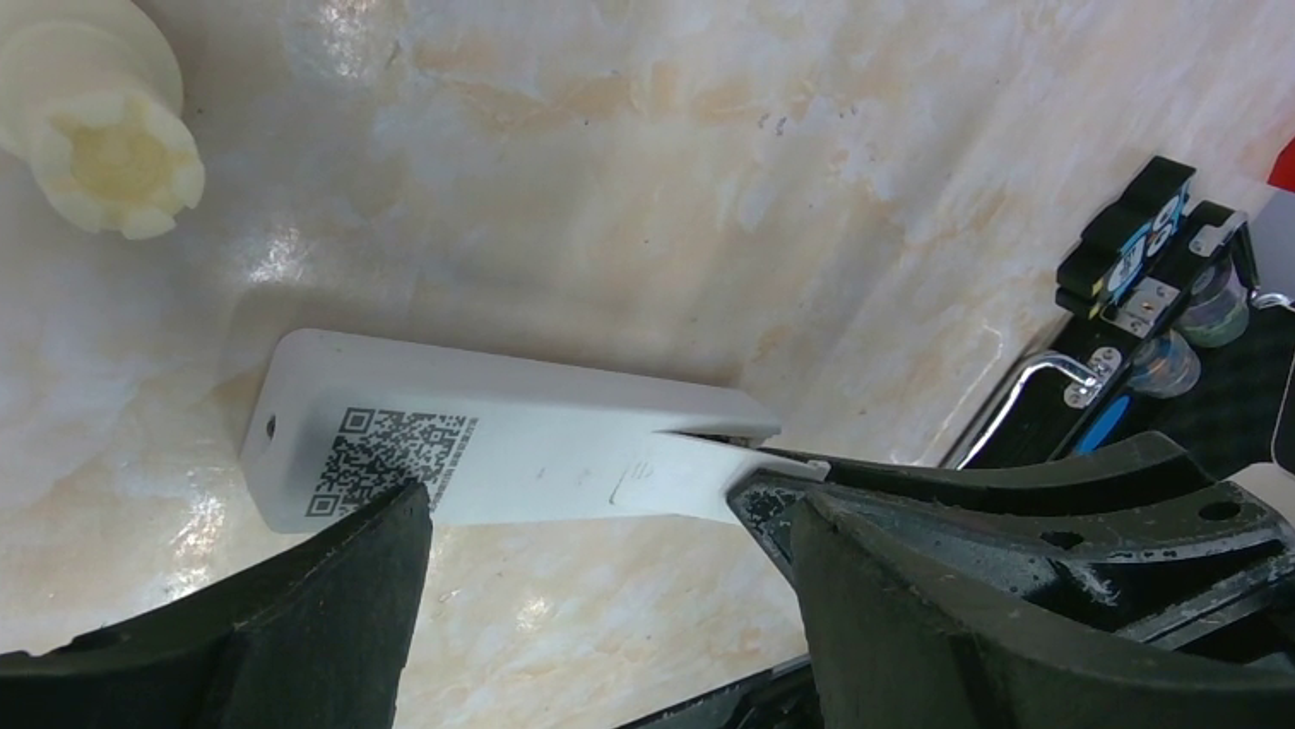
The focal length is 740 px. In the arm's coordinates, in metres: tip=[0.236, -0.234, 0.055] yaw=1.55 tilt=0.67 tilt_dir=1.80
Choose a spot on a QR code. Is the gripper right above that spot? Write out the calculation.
QR code: at (396, 445)
Spot straight below the gripper: (539, 443)
Offset right in the image ≈ -0.030 m
Offset up in the image ≈ 0.015 m
Image right, in the arm's axes = (cos(yaw), sin(yaw)) = (cos(1.55), sin(1.55)) = (0.021, 1.000)
Image up, in the arm's axes = (-sin(yaw), cos(yaw)) = (-1.000, 0.021)
Move = offset right × image right + offset up × image up = -0.030 × (0.021, 1.000) + 0.015 × (-1.000, 0.021) = (-0.016, -0.030) m
Goal = tip + move = (0.236, -0.234) + (-0.016, -0.030) = (0.220, -0.264) m
Distance to move = √((-0.016)² + (-0.030)²) = 0.034 m
Lined up (within 0.02 m)? 0.034 ≥ 0.02, so no
